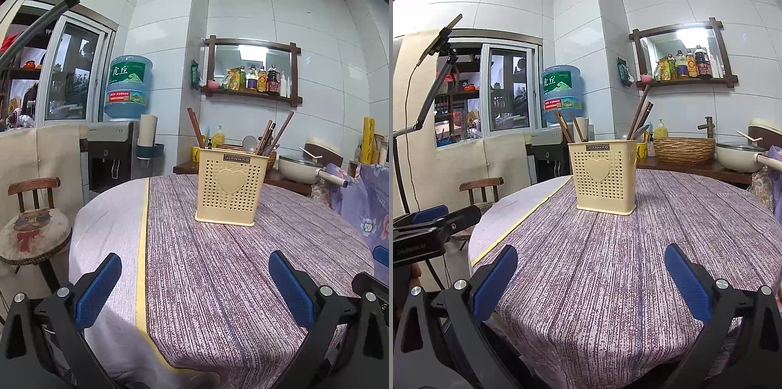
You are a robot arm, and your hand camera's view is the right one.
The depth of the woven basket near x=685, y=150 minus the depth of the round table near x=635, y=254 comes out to five hundred fifty-six millimetres.
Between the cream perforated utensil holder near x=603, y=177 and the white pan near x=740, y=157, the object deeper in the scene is the white pan.
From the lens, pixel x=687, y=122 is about one thousand ninety-eight millimetres away.
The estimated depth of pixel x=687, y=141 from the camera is seven hundred eighty-seven millimetres.
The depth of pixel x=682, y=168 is eight hundred eight millimetres.
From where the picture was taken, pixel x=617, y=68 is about one thousand seventeen millimetres away.
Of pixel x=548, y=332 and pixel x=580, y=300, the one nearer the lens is pixel x=548, y=332.
